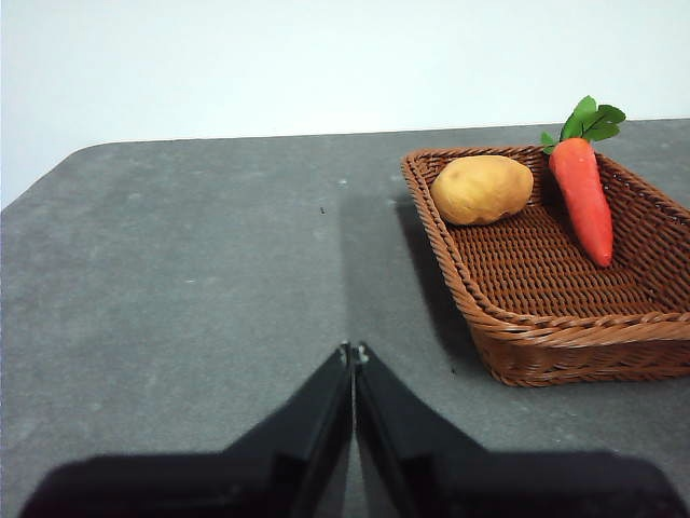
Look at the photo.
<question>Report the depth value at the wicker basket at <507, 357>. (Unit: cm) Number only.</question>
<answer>27.3</answer>
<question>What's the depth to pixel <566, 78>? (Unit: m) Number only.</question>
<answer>0.735</answer>
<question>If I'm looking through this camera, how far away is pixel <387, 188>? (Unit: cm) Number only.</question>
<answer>56.2</answer>
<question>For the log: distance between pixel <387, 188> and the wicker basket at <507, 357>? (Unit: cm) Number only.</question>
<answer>32.4</answer>
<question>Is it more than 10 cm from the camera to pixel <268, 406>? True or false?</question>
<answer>true</answer>
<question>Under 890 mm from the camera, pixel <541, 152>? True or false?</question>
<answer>true</answer>
